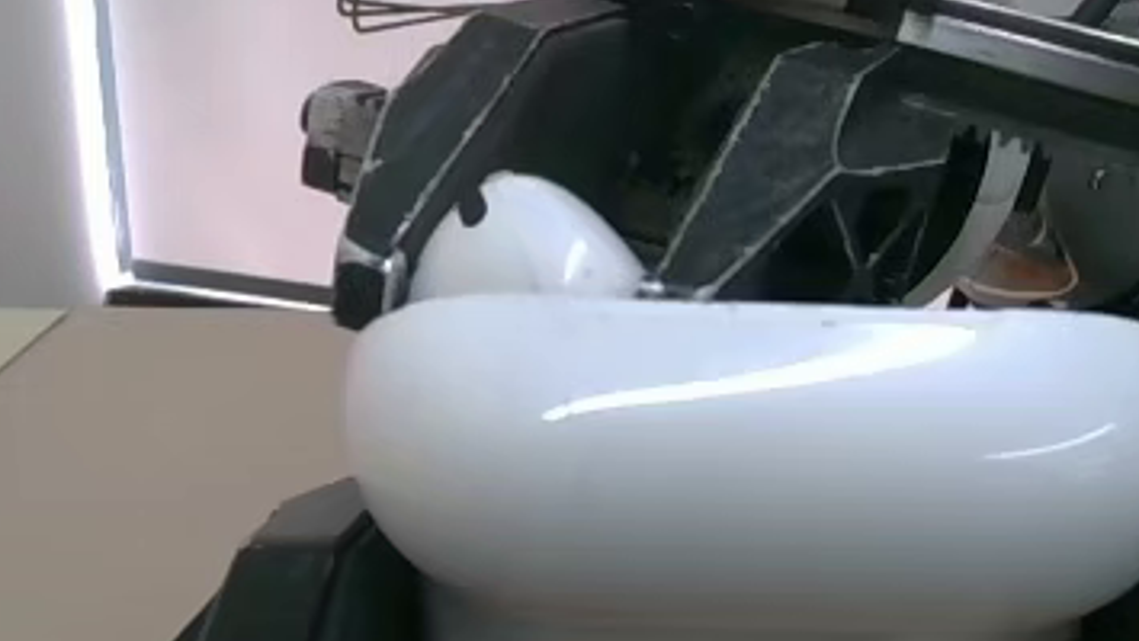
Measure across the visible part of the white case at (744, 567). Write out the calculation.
True span ≈ 4.5 cm
Opposite edges: (406, 556), (1137, 581)
Apparent span = √((1137 - 406)² + (581 - 556)²) = 731 px
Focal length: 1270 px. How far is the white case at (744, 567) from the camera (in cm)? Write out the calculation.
Depth = focal length × true span / apparent span = 1270 × 4.5 / 731 = 7.8 cm
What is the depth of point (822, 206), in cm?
12.6
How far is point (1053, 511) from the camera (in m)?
0.07
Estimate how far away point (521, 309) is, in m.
0.08
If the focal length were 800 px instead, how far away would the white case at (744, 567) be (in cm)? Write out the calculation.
Depth = focal length × true span / apparent span = 800 × 4.5 / 731 = 4.9 cm
